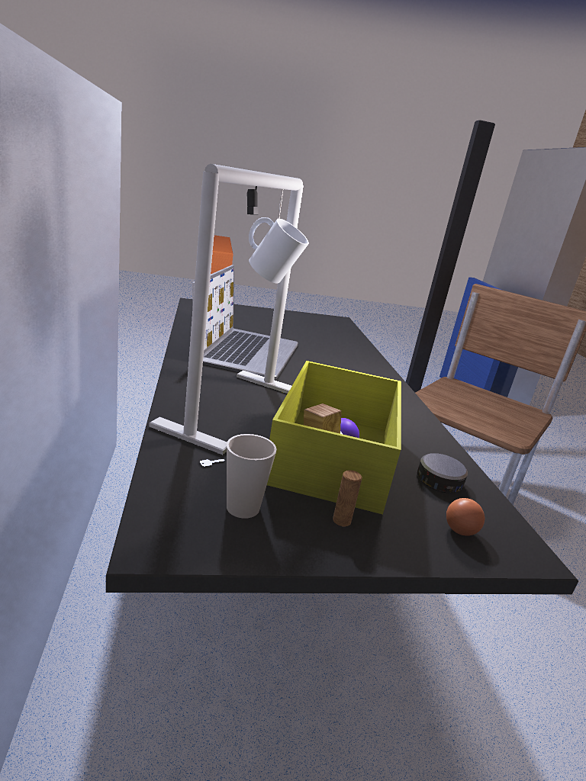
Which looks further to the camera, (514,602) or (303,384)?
(514,602)

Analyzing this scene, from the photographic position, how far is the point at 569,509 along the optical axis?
2.127 m

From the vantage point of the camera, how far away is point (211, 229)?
757 millimetres

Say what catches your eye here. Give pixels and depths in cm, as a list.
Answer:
- cube (323, 418): 78.1 cm
- cup (247, 473): 68.5 cm

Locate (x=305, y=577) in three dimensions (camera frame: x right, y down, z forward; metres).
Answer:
(0.016, 0.243, 0.638)

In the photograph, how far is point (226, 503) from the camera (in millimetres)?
735

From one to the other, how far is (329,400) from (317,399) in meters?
0.026

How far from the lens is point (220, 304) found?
54.05 inches

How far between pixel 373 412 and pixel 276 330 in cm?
28.9

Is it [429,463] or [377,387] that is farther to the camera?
[377,387]

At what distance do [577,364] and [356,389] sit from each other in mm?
4080

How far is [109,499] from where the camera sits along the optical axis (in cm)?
171.8

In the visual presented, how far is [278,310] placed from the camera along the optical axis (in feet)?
3.634

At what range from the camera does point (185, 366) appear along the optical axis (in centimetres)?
122.1

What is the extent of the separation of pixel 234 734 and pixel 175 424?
0.704m

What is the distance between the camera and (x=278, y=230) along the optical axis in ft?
3.124

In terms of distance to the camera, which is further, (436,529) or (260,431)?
(260,431)

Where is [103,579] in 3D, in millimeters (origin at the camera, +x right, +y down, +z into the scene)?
(-537, 535, 1397)
